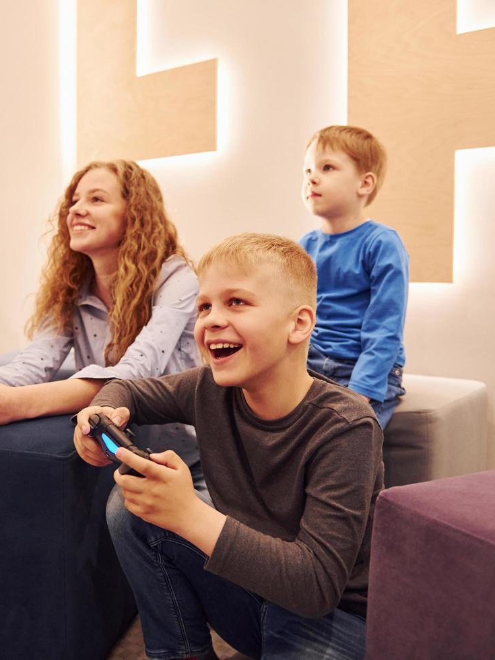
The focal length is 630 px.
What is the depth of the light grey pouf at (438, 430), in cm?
165.0
